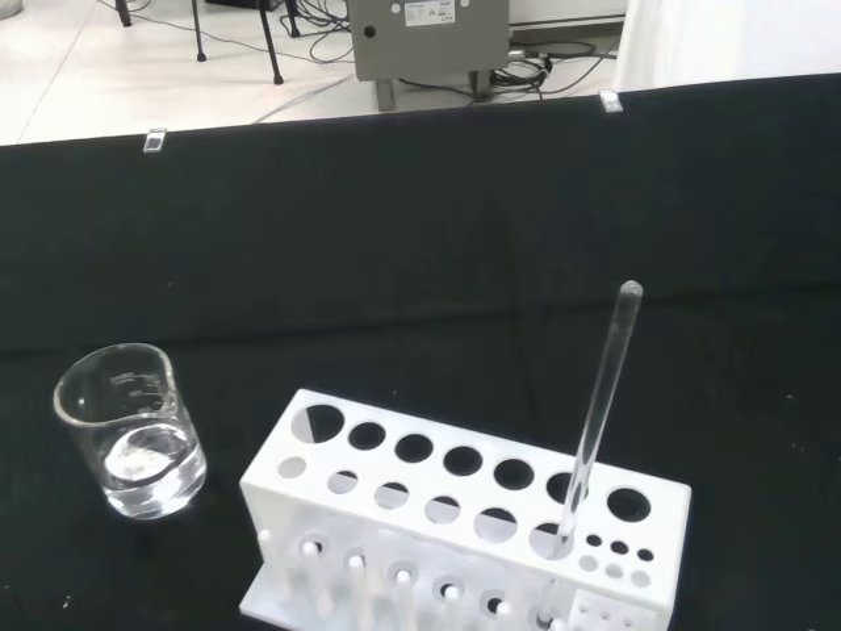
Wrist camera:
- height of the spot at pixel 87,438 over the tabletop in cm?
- Approx. 8.4cm.
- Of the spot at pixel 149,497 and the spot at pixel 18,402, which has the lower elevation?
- The spot at pixel 18,402.
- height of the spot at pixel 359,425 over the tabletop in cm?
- Approx. 8.1cm.
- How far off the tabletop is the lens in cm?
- Approx. 44.1cm.
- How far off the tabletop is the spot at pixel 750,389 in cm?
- Approx. 0.0cm.
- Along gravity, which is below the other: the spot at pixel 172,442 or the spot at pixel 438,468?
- The spot at pixel 172,442.
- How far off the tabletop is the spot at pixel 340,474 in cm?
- Approx. 8.3cm.
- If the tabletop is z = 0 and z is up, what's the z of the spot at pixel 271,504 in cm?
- Approx. 7.0cm.
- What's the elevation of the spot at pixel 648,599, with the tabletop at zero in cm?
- Approx. 8.9cm.
